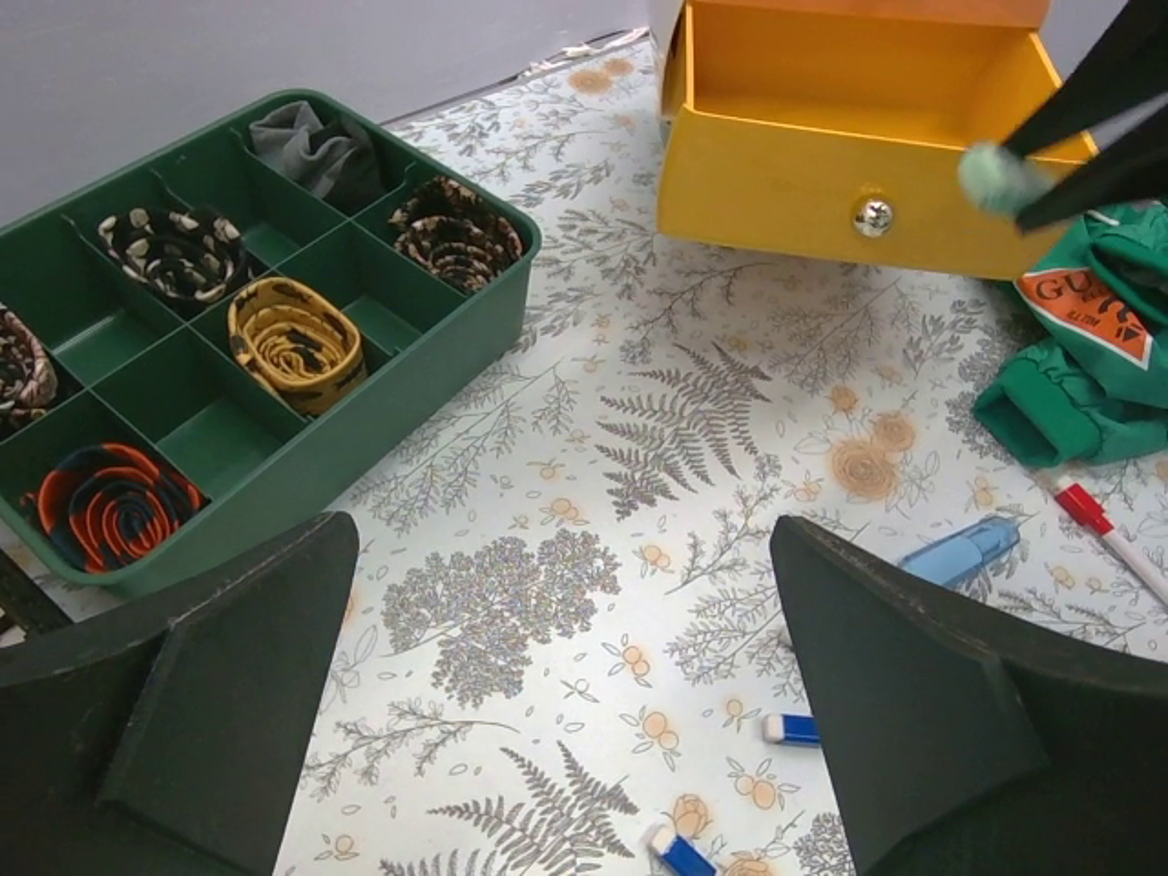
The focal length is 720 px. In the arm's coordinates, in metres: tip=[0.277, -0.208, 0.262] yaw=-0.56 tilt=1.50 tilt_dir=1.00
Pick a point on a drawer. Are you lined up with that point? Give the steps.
Drawer: at (752, 172)
Going straight down, the gripper lands at: (521, 770)
Error right in the picture ≈ 0.104 m
Error up in the picture ≈ 0.261 m
Picture right, in the arm's axes = (cos(yaw), sin(yaw)) = (cos(-0.56), sin(-0.56)) = (0.847, -0.531)
Picture up, in the arm's axes = (-sin(yaw), cos(yaw)) = (0.531, 0.847)
Move = error right × picture right + error up × picture up = 0.104 × (0.847, -0.531) + 0.261 × (0.531, 0.847) = (0.227, 0.166) m
New position = tip + move = (0.277, -0.208) + (0.227, 0.166) = (0.504, -0.042) m
Distance to move = √(0.227² + 0.166²) = 0.281 m
Lined up (within 0.02 m)? 0.281 ≥ 0.02, so no
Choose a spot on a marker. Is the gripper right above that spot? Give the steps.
Marker: at (780, 729)
Going straight down, the gripper lands at: (521, 770)
Error right in the picture ≈ 0.128 m
Error up in the picture ≈ 0.019 m
Picture right, in the arm's axes = (cos(yaw), sin(yaw)) = (cos(-0.56), sin(-0.56)) = (0.847, -0.531)
Picture up, in the arm's axes = (-sin(yaw), cos(yaw)) = (0.531, 0.847)
Move = error right × picture right + error up × picture up = 0.128 × (0.847, -0.531) + 0.019 × (0.531, 0.847) = (0.119, -0.052) m
New position = tip + move = (0.277, -0.208) + (0.119, -0.052) = (0.396, -0.260) m
Distance to move = √(0.119² + (-0.052)²) = 0.130 m
Lined up (within 0.02 m)? 0.130 ≥ 0.02, so no
